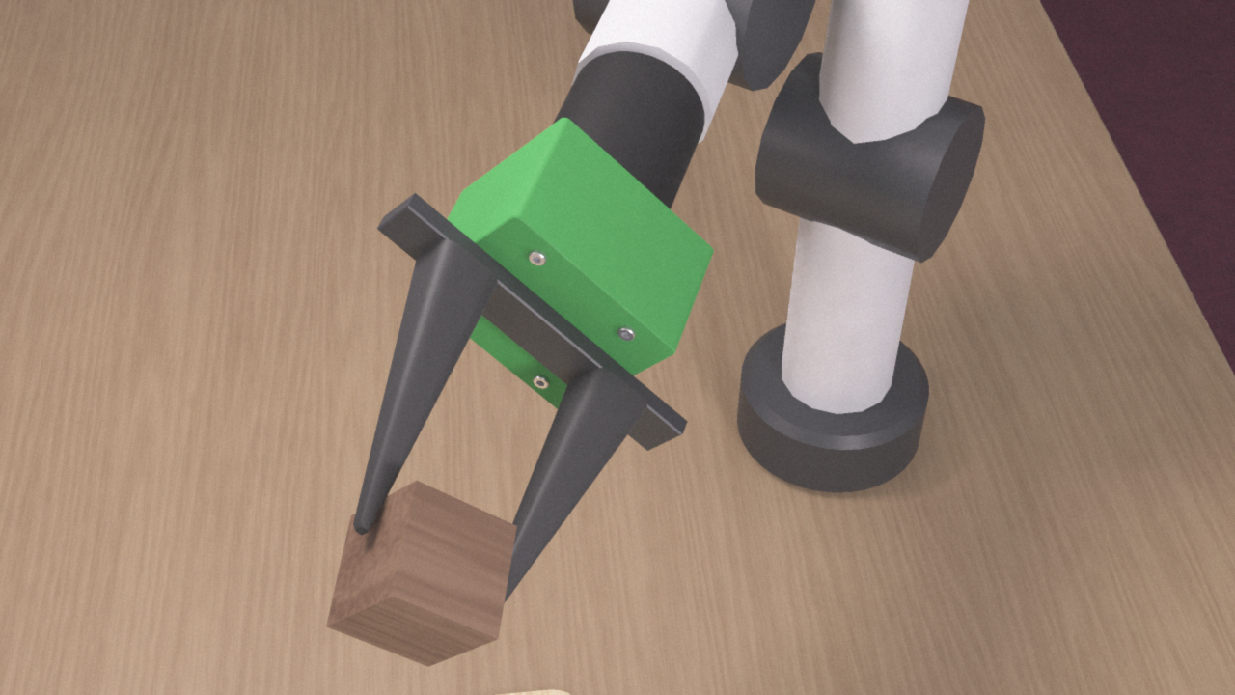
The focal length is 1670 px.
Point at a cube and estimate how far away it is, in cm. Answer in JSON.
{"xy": [424, 576], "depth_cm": 39.8}
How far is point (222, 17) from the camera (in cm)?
96.7
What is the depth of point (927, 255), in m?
0.631
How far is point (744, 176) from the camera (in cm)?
87.0
